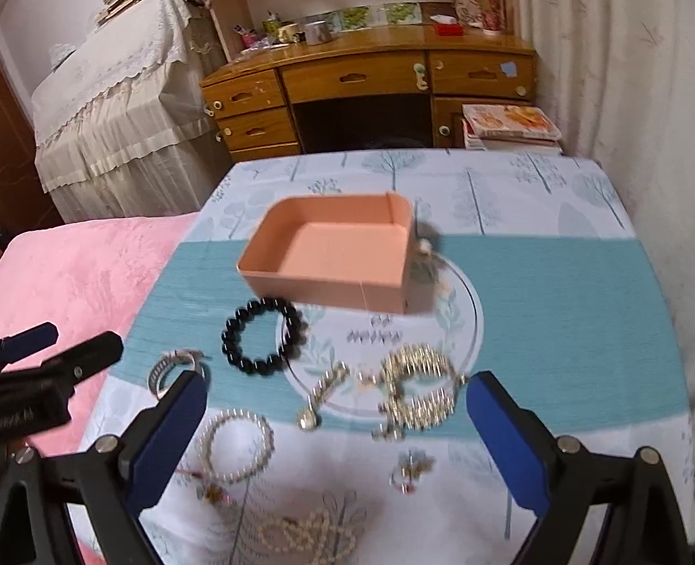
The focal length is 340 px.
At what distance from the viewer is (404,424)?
0.825ft

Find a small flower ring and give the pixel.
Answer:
(409, 468)

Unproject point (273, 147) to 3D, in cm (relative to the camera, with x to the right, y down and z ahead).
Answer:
(-28.8, -53.1, 121.5)

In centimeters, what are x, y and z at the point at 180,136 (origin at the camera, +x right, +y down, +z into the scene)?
(-67.0, -59.1, 113.1)

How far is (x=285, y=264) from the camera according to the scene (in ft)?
1.285

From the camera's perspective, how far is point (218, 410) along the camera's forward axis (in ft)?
0.947

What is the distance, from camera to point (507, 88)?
0.827 meters

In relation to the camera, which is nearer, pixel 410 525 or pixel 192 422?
pixel 192 422

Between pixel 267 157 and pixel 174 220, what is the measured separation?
0.621 metres

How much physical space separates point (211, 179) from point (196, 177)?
0.071 m

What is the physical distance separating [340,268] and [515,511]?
0.300 meters

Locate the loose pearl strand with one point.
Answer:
(316,541)

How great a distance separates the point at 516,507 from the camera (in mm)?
188

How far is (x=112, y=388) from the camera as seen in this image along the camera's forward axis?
12.70 inches

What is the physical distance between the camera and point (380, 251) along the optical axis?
0.375 meters

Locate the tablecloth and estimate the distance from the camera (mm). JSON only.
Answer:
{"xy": [580, 318], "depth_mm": 272}

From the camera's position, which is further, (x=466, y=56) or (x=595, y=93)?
(x=466, y=56)

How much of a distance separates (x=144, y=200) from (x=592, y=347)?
5.787 ft

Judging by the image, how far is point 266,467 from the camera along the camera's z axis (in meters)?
0.247

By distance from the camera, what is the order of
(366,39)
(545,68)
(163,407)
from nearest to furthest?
(163,407)
(545,68)
(366,39)

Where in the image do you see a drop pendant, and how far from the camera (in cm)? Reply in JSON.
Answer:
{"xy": [322, 394], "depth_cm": 28.3}
